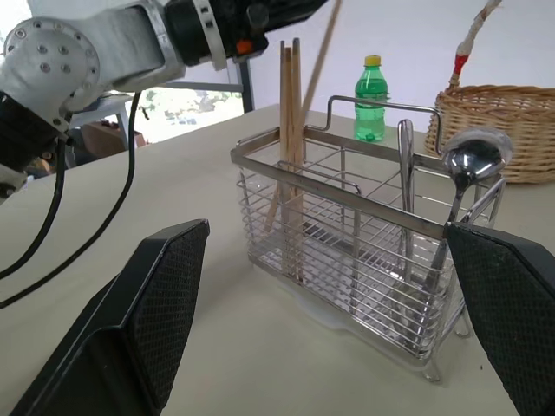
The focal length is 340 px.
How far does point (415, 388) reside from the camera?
245mm

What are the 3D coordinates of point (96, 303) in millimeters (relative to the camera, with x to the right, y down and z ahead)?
(-32, 17, 62)

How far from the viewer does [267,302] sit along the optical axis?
334mm

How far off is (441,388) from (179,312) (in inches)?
9.53

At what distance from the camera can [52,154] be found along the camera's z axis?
26.0 centimetres

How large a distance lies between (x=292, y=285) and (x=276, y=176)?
0.130m

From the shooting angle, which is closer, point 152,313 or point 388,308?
point 152,313

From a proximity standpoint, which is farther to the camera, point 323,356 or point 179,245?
point 323,356

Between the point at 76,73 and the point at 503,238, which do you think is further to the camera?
the point at 76,73

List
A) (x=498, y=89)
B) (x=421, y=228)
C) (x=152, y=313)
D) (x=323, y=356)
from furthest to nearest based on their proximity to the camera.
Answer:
(x=498, y=89)
(x=323, y=356)
(x=421, y=228)
(x=152, y=313)

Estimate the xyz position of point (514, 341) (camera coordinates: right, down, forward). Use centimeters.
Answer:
(5.1, 2.8, 7.1)

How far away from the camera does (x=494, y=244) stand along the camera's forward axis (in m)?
0.078

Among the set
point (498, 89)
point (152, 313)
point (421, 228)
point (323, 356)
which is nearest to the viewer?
point (152, 313)

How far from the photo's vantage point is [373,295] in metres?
0.292

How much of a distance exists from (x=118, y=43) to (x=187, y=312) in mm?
233

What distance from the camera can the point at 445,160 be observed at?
234 mm

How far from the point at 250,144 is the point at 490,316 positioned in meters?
0.257

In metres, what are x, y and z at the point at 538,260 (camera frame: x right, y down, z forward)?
(0.055, 0.011, 0.070)

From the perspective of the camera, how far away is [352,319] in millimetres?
294

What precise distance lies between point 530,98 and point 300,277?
49.3cm

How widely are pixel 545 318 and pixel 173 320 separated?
0.073m

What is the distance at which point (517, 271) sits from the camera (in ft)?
0.231

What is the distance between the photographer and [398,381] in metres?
0.250
